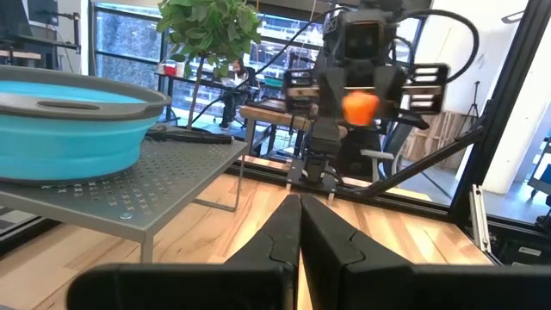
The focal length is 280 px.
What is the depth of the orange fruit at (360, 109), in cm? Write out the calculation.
Actual size ≈ 3.2 cm
Edges: (341, 105), (375, 112)
Size in pixels = sqrt((375 - 341)^2 + (112 - 105)^2) = 35 px
Depth = focal length * actual size / size in pixels = 280 * 3.2 / 35 = 25.6 cm
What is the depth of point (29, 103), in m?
0.18
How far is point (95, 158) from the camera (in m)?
0.24
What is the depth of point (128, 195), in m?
0.25
